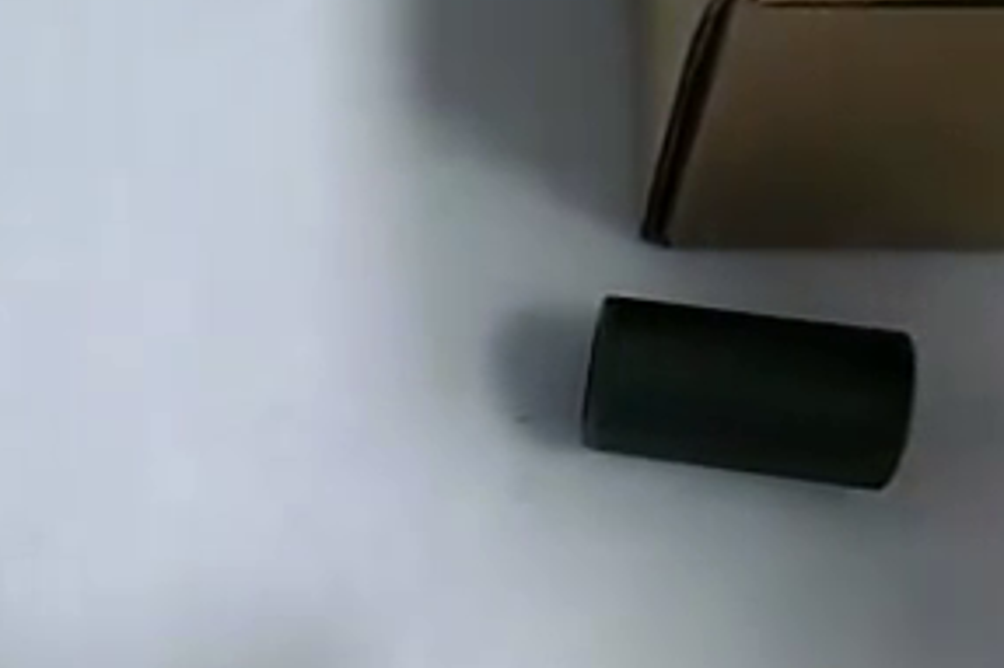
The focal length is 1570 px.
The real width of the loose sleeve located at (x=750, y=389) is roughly 0.018 m.
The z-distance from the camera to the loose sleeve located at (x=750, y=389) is 0.178 m.
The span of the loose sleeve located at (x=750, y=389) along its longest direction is 0.036 m.
